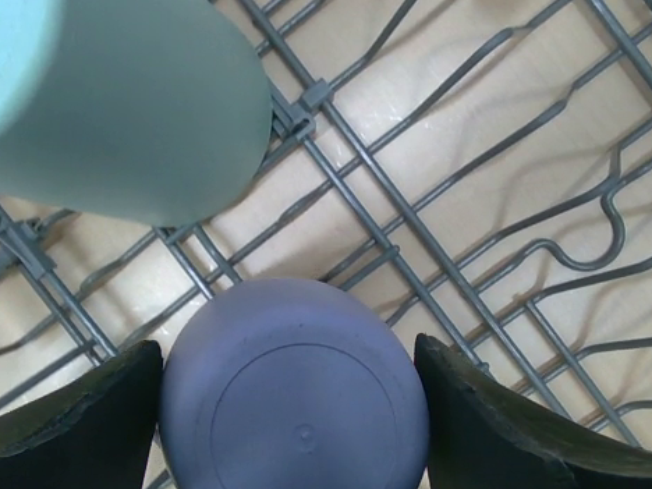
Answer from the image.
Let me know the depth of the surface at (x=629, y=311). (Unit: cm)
22.1 cm.
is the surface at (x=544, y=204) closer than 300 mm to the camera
Yes.
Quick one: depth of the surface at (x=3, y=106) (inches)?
3.5 in.
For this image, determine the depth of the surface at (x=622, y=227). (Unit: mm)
220 mm.
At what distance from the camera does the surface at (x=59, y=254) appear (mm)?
229 mm.
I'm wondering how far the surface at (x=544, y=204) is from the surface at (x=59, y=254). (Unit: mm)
200 mm.
